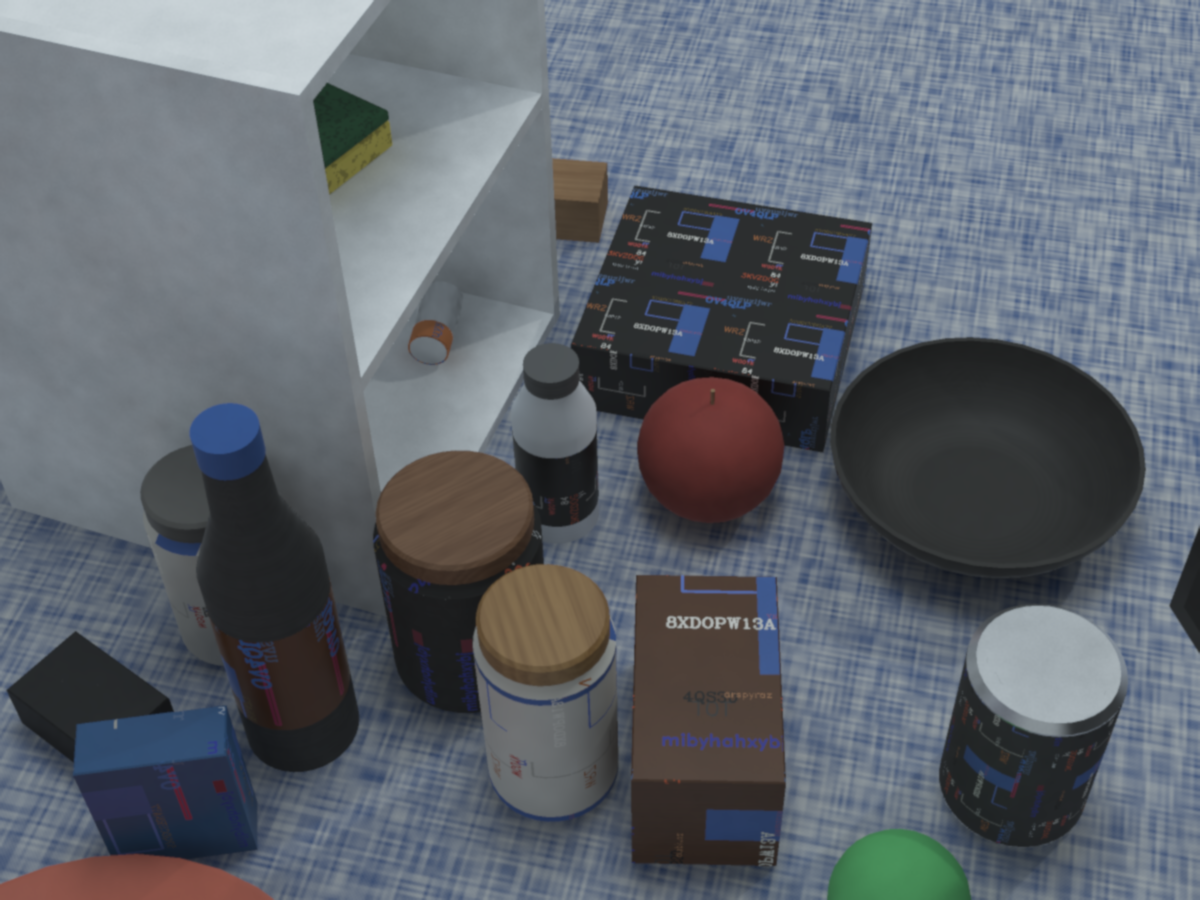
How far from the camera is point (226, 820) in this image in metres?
0.838

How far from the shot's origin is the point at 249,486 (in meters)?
0.752

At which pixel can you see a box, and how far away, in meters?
[724,306], 1.043 meters

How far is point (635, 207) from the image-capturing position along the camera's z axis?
1.106m

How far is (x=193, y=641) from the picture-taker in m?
0.923

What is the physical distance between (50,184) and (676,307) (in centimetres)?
39.3

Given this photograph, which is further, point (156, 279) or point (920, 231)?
point (920, 231)

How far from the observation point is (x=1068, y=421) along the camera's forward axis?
102.2cm

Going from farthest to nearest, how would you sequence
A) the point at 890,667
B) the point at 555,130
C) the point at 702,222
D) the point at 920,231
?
1. the point at 555,130
2. the point at 920,231
3. the point at 702,222
4. the point at 890,667

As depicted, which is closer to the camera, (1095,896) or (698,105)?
(1095,896)

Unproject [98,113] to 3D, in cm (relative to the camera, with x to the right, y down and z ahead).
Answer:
(-21.7, -14.6, 74.4)

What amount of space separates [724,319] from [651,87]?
31.6 centimetres

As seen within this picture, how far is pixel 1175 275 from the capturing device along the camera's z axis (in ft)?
3.722

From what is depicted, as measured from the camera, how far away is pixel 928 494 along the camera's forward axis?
1.006 m

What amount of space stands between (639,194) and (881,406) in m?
0.218

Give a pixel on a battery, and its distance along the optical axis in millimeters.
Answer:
(435, 323), 1067 millimeters

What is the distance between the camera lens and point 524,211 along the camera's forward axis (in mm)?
1050

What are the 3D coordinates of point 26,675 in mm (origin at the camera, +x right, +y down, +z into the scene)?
(-300, 118, 897)

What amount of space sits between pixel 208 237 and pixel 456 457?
0.171 m
